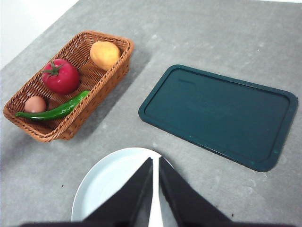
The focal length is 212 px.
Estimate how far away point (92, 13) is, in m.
0.746
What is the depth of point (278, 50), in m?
0.453
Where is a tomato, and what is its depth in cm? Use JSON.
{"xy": [60, 76], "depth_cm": 48.8}
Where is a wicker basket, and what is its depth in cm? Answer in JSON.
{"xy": [111, 75], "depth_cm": 45.4}
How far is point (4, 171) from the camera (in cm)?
45.4
